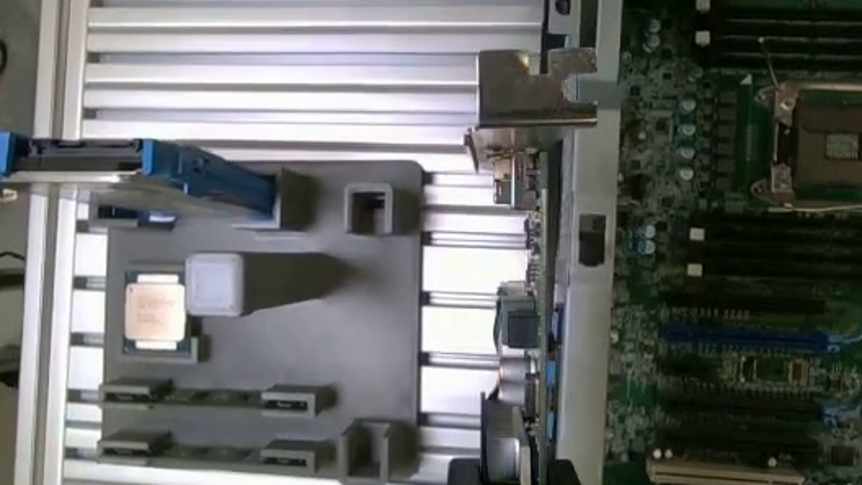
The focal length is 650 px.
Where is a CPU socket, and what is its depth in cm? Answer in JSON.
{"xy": [849, 141], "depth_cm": 37.0}
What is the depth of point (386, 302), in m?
0.41
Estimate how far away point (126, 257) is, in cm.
42.7
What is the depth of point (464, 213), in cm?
41.2
